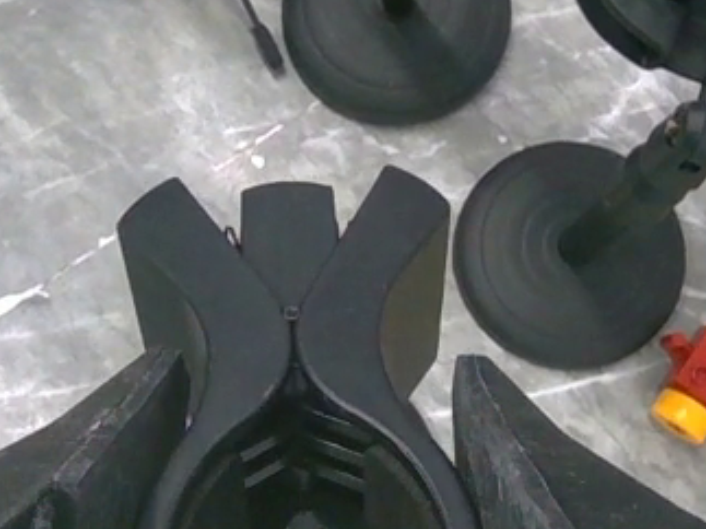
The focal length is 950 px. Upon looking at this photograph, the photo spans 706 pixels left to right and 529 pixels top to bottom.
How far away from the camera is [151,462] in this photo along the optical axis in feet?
0.39

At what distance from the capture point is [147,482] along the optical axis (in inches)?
4.62

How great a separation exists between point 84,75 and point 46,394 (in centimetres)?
16.1

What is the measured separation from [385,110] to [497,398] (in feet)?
1.17

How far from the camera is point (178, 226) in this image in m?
0.14

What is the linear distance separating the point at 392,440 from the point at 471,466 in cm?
1.1

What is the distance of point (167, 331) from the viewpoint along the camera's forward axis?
14.6 centimetres

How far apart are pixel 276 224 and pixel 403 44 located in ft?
1.10

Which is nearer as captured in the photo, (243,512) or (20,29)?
(243,512)

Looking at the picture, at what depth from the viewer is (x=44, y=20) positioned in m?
0.48

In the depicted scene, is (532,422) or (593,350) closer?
(532,422)

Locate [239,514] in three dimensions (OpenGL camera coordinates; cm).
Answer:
(-1.5, -3.4, -12.9)

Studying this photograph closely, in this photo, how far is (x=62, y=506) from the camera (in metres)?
0.09

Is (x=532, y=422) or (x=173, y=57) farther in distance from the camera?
(x=173, y=57)

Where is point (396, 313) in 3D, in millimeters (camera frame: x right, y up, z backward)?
(6, -7, -137)

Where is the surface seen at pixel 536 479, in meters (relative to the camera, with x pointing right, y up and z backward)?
(0.018, -0.021, -0.093)

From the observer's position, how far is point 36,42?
0.48 metres

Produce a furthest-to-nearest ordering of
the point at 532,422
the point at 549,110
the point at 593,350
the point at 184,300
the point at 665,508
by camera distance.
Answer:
the point at 549,110, the point at 593,350, the point at 184,300, the point at 532,422, the point at 665,508

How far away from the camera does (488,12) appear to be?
46.9 centimetres

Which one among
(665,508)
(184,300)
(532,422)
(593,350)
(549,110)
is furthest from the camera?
(549,110)

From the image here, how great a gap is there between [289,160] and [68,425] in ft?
1.20

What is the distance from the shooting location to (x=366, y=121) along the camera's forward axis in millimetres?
472

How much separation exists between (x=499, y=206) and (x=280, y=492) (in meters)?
0.33
